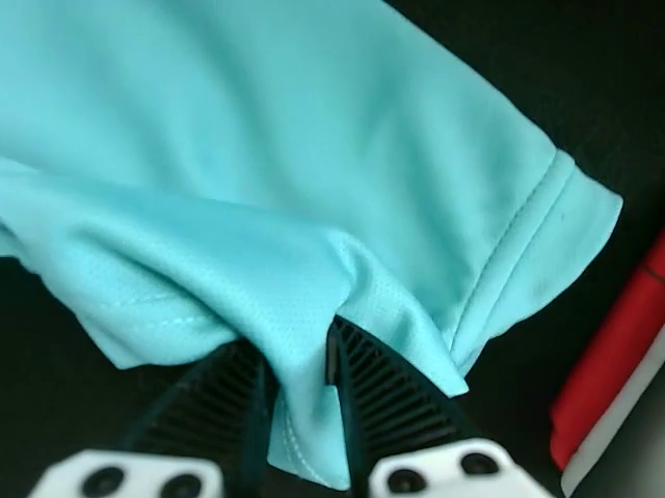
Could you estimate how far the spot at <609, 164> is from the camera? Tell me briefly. Approximately 18.2 centimeters.
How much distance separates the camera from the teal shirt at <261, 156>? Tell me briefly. Approximately 14.6 centimeters.
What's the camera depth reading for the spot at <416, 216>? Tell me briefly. I'd estimate 15.1 centimeters.
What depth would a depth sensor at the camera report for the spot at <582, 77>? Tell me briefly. I'd estimate 17.4 centimeters.
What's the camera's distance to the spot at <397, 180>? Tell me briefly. Estimated at 15.0 centimeters.
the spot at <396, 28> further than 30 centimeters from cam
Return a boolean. False
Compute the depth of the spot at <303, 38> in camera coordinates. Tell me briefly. The depth is 14.3 centimeters.
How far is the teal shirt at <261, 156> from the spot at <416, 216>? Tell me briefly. They're about 5.3 centimeters apart.
